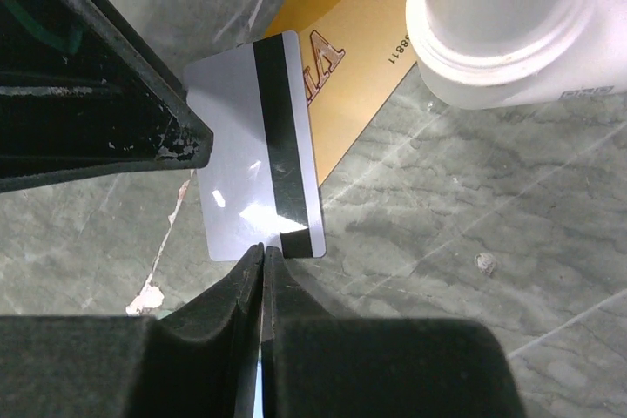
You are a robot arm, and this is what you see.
Prompt: If you index the photo as a matrix with rows counted from the top, does the white credit card near (259,196) sit in an earlier row than the orange credit card near (354,41)?
Response: No

Prompt: Is this statement false or true: the white credit card near (259,196) is not to the right of the orange credit card near (354,41)?
Response: True

